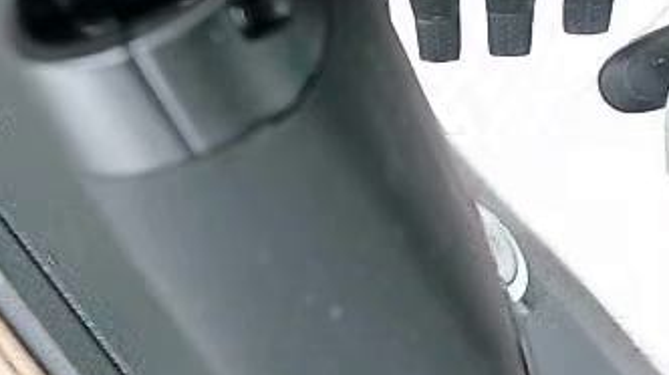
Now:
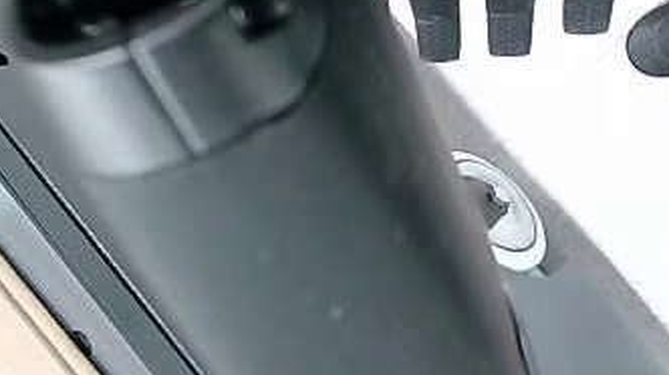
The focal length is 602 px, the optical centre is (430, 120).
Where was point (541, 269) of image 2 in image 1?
[524, 302]
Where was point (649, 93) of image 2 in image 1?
[621, 131]
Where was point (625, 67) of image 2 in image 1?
[597, 107]
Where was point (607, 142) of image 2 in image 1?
[583, 179]
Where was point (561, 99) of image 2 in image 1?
[537, 139]
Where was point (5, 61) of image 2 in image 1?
out of view
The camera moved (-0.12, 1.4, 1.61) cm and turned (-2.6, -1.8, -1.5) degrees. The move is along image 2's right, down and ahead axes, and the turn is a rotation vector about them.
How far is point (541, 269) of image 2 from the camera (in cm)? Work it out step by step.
In image 1: (524, 302)
Lens distortion: small
Without the rotation = (524, 302) rotated by (2.6, 1.8, 1.5) degrees = (538, 276)
Parallax in y = 276 - 269 = 7 px, too small to triangulate
Depth by eye ≈ 59.2 cm
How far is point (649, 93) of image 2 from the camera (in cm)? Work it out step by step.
In image 1: (621, 131)
Lens distortion: small
Without the rotation = (621, 131) rotated by (2.6, 1.8, 1.5) degrees = (642, 109)
Parallax in y = 109 - 93 = 16 px
Pixels from centre = 109 - 120 = -11 px
Depth = (focal length · move down - pixels from centre · move ahead) / parallax = (602 · 1.4 - (-11) · 1.61) / 16 = (842.8 - (-17.71)) / 16 = 860.51 / 16 = 53.8 cm
